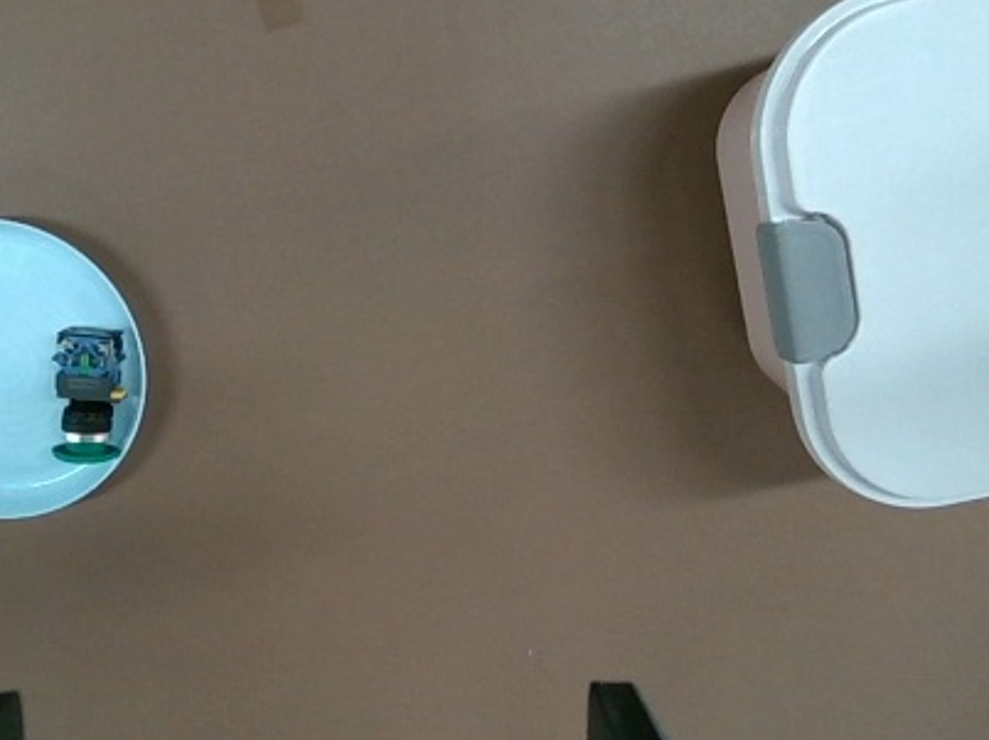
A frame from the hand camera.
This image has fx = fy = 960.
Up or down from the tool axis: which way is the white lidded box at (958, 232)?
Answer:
up
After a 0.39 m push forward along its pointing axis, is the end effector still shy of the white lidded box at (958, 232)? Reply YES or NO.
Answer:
NO
